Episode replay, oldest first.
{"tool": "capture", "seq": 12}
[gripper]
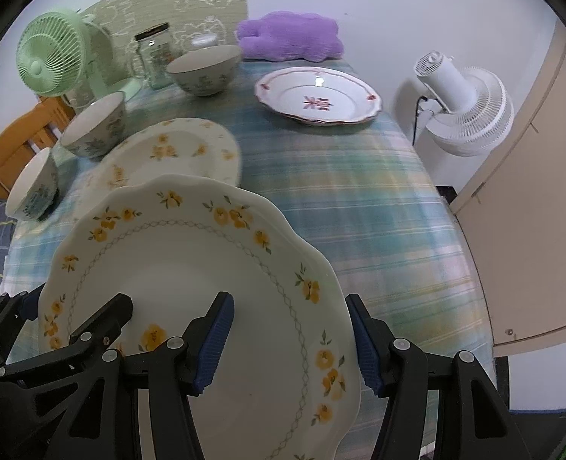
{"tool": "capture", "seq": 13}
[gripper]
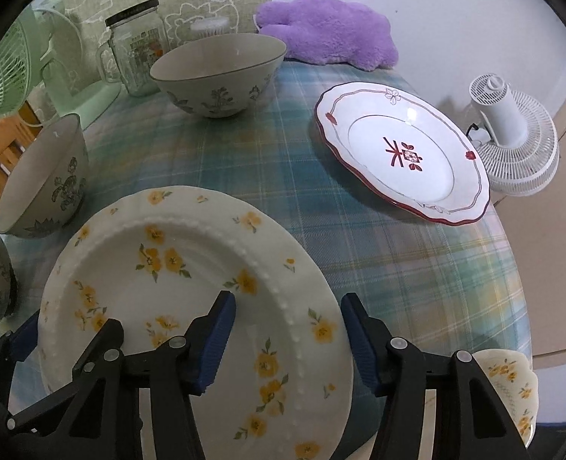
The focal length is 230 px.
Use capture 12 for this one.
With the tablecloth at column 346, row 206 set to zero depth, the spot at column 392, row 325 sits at -5.4 cm.
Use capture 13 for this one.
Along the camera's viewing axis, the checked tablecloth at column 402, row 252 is 15.3 cm out.
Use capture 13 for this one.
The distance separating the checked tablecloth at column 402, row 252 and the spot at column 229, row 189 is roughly 13.6 cm.
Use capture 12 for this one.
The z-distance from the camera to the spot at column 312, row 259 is 10.2 cm.
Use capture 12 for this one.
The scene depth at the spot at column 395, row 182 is 23.6 cm.
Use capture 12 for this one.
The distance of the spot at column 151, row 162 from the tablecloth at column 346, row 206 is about 23.1 cm.
